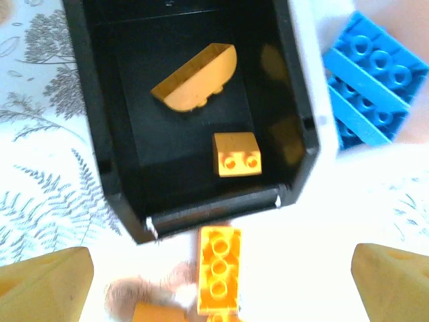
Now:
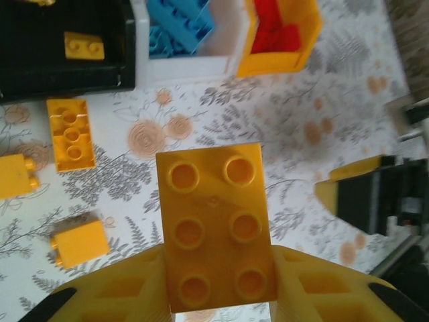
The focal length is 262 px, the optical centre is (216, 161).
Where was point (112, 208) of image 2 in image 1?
out of view
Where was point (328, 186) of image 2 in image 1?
out of view
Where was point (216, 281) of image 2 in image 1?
out of view
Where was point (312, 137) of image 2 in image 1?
out of view
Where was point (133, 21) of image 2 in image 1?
[316, 150]
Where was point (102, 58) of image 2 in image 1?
[259, 171]
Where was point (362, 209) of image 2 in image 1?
out of view
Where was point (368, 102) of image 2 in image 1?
out of view
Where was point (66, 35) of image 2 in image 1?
[217, 142]
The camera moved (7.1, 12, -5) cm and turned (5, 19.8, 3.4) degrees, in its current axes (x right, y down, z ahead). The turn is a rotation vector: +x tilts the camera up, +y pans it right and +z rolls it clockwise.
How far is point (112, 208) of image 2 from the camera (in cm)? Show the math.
Same point in image 1: out of view, so can't triangulate
Depth by eye: about 25.9 cm
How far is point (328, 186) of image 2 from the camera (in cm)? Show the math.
Same point in image 1: out of view, so can't triangulate
Depth by eye: about 25.9 cm
